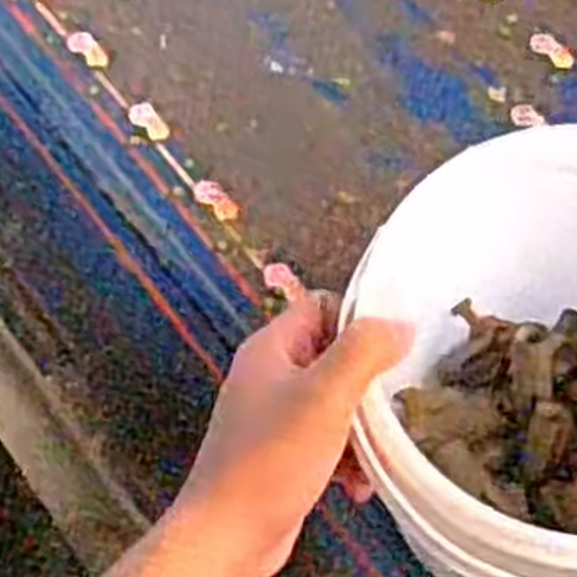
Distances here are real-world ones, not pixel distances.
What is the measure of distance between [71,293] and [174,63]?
7.52 inches

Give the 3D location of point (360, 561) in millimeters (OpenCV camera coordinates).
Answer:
(40, 150, 607)

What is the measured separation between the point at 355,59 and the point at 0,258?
0.892 ft

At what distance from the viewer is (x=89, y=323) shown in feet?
2.29

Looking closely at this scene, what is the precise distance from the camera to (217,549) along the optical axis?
0.44 metres

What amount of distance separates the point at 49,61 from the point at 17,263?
161mm

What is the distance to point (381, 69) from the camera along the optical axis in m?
0.78

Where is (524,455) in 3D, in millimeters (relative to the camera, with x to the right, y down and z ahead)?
(124, 88, 585)

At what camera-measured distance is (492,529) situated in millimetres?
459

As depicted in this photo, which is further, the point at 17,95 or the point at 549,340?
the point at 17,95

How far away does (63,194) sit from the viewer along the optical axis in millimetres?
739

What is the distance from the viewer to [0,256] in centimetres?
72.5

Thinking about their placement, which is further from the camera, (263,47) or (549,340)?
(263,47)

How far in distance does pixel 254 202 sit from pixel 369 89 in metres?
0.12

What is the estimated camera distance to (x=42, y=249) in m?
0.72

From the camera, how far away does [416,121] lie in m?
0.75

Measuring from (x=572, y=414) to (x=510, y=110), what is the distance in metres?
0.26

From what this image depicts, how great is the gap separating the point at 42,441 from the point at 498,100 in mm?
373

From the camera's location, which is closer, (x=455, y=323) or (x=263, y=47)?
(x=455, y=323)

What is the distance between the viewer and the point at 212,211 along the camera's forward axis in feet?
2.40

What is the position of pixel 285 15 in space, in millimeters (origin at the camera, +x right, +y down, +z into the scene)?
(-2, -189, 810)
